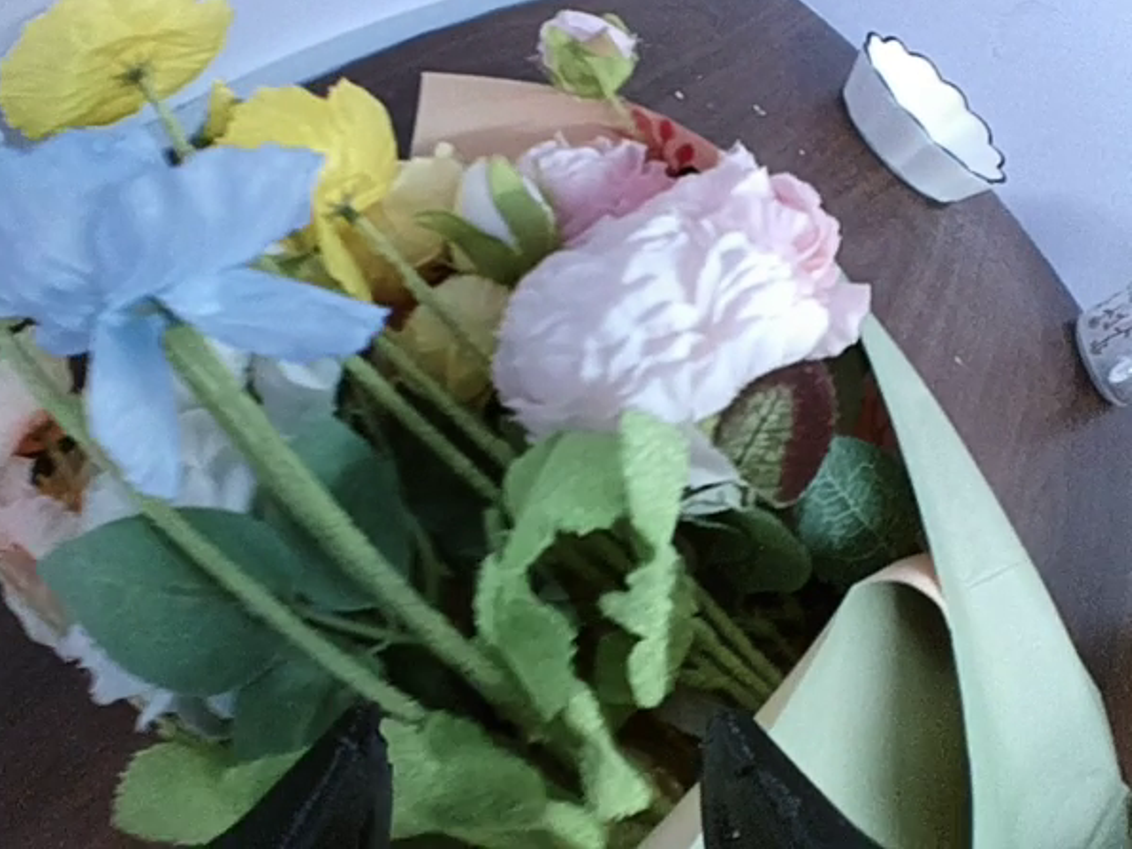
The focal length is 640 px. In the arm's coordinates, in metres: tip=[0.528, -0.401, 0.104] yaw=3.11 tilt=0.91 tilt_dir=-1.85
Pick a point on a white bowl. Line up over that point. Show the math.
White bowl: pixel (910, 115)
Spot straight below the gripper: (453, 722)
Gap right in the picture ~ 0.249 m
Gap up in the picture ~ 0.316 m
Picture right, in the arm's axes = (cos(yaw), sin(yaw)) = (cos(3.11), sin(3.11)) = (-1.000, 0.032)
Picture up, in the arm's axes = (-sin(yaw), cos(yaw)) = (-0.032, -1.000)
Move = gap right * picture right + gap up * picture up = 0.249 * (-1.000, 0.032) + 0.316 * (-0.032, -1.000) = (-0.259, -0.308) m
Goal = tip + move = (0.528, -0.401) + (-0.259, -0.308) = (0.269, -0.709) m
Distance to move = sqrt((-0.259)**2 + (-0.308)**2) = 0.402 m
Lined up before moving (within 0.02 m)? 0.402 >= 0.02, so no
